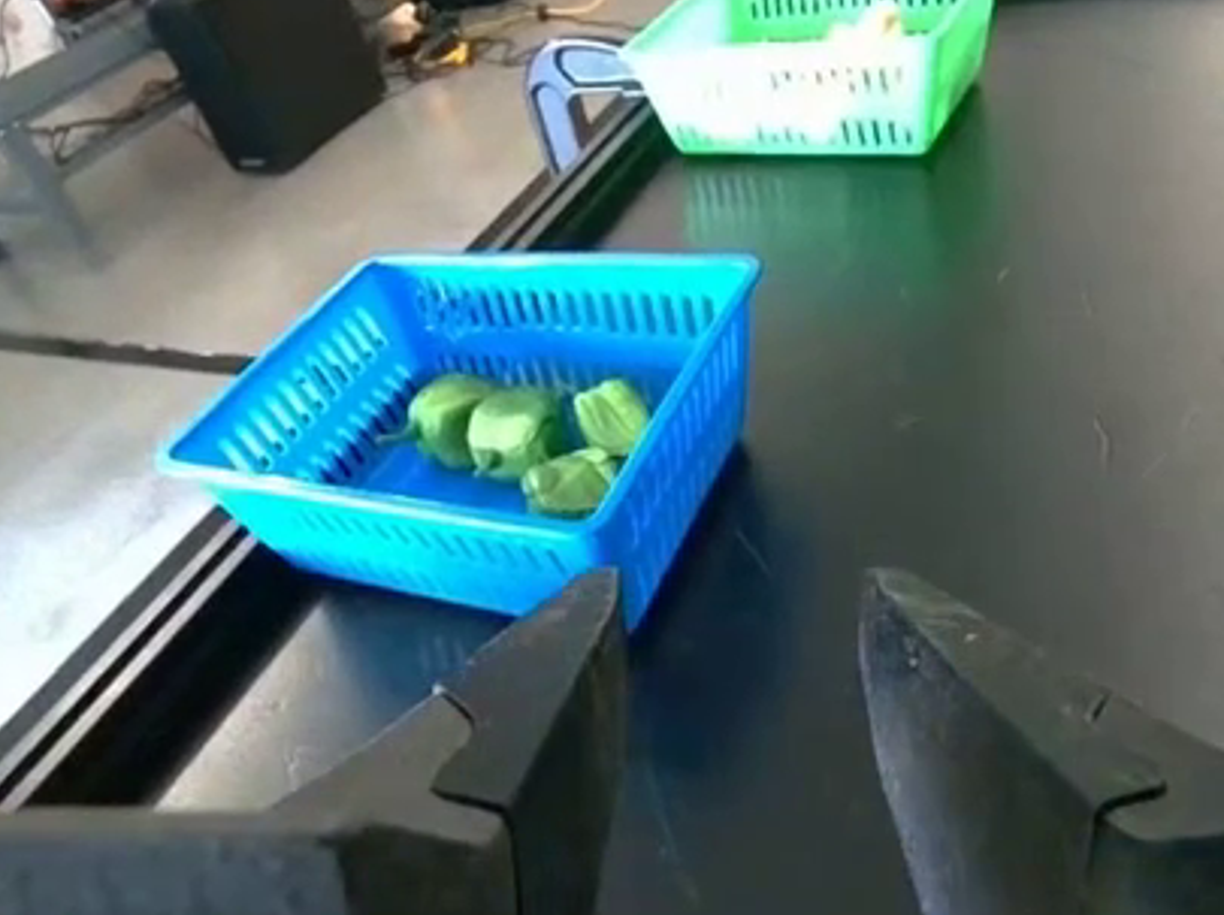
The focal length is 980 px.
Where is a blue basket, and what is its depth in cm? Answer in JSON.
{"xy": [560, 321], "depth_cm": 32.6}
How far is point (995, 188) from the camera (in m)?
0.390
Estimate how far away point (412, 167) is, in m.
3.094
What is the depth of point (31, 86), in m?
3.092
